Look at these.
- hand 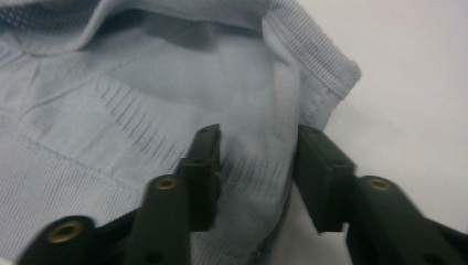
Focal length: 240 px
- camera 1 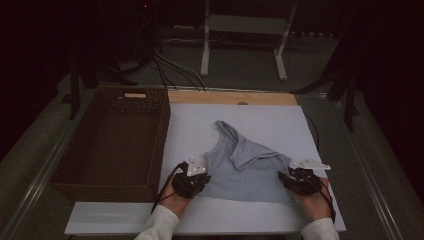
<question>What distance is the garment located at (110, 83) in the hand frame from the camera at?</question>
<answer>6.5 inches</answer>
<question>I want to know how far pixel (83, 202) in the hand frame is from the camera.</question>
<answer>4.4 inches</answer>
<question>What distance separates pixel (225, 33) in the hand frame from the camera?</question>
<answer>6.4 inches</answer>
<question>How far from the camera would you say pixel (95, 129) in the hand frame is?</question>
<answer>5.6 inches</answer>
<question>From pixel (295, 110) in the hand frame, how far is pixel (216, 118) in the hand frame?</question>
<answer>2.3 inches</answer>
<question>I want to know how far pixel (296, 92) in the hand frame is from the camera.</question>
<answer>3.9 inches</answer>
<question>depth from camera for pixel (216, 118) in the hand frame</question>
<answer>5.6 inches</answer>
